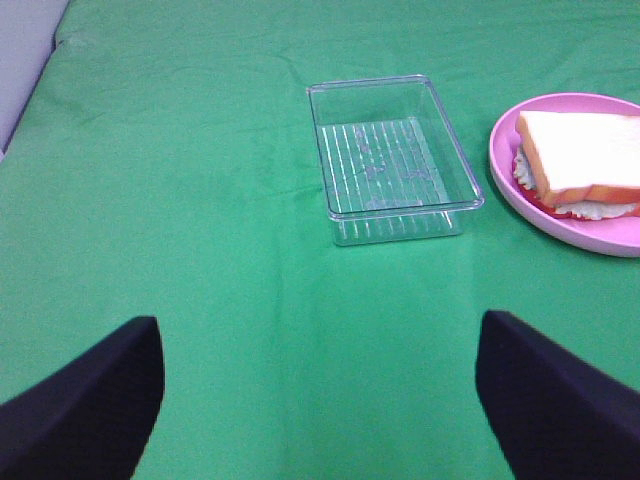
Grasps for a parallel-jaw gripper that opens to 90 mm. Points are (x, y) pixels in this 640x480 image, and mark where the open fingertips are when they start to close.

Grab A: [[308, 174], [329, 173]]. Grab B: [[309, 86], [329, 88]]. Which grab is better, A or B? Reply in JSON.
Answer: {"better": "A", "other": "misses"}

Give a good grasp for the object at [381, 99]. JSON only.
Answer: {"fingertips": [[417, 149], [465, 145]]}

